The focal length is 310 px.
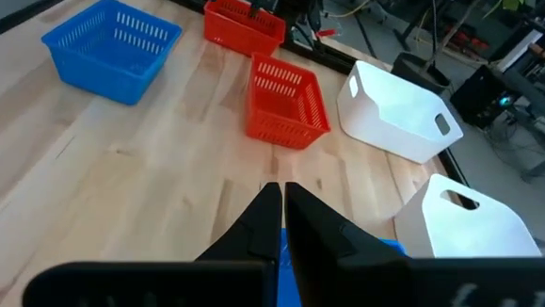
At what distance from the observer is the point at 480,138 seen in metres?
3.205

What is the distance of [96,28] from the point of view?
40.8 cm

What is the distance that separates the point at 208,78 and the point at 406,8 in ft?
16.952

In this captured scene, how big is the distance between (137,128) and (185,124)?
0.061 meters

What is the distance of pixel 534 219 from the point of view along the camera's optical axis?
96.88 inches

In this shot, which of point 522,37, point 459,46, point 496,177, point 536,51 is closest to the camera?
point 496,177

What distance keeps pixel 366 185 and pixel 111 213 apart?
0.342m

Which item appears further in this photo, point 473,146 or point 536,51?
point 536,51

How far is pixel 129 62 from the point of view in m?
0.434

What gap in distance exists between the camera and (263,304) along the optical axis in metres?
0.037

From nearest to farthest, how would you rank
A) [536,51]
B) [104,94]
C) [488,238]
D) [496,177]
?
[104,94] → [488,238] → [496,177] → [536,51]

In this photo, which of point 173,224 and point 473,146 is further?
point 473,146

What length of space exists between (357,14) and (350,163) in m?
4.615

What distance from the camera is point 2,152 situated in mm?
272

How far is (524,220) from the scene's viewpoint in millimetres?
2386

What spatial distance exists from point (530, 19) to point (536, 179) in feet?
7.104

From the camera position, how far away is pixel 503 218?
1.339 feet

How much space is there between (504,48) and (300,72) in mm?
5262

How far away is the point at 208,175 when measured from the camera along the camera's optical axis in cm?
35.4

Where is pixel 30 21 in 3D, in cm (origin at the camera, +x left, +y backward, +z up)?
(33.6, -40.9, 18.4)

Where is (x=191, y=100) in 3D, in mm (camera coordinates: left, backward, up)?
(115, -433, 75)

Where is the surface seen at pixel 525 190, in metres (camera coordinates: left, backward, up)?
(-2.206, -2.773, -0.324)
